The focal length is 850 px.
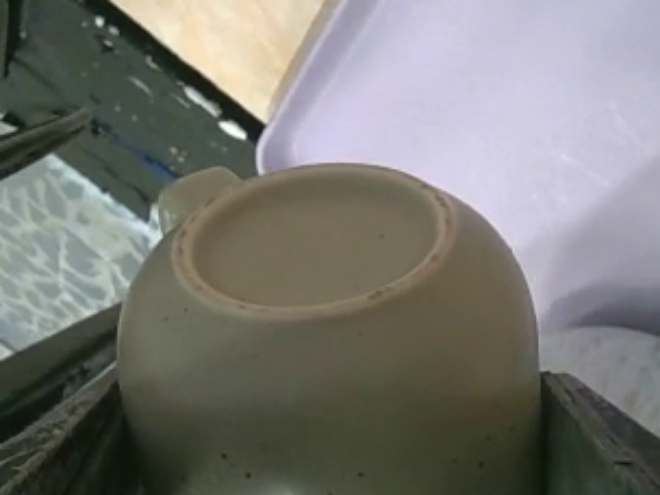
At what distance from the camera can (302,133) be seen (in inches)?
11.97

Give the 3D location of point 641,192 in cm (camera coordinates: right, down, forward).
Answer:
(9.0, -1.6, 24.0)

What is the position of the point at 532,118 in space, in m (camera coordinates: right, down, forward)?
(0.058, -0.037, 0.241)

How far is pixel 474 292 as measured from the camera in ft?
0.38

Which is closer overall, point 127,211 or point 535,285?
point 535,285

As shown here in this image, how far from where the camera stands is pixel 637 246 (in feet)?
0.85

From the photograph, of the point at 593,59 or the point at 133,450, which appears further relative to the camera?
the point at 593,59

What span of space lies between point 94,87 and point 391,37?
6.29 inches

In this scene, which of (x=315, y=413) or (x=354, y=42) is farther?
(x=354, y=42)

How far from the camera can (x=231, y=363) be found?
0.11 meters

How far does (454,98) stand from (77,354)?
0.426 feet

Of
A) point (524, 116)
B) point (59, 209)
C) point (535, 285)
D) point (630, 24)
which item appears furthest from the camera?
point (59, 209)

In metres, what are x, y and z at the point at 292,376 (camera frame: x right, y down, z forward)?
(-0.005, 0.016, 0.108)

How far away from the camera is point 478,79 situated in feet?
0.79

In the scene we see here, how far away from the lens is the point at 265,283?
12.1 cm

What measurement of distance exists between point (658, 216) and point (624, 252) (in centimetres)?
2.3

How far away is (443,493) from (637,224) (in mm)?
163

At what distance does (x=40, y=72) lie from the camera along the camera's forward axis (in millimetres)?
368

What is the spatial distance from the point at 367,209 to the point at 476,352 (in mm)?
30

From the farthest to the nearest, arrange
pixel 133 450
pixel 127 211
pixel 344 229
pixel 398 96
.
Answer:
pixel 127 211 → pixel 398 96 → pixel 344 229 → pixel 133 450

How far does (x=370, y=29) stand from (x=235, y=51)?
6.4cm

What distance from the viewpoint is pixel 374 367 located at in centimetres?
10.8

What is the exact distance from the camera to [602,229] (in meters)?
0.26
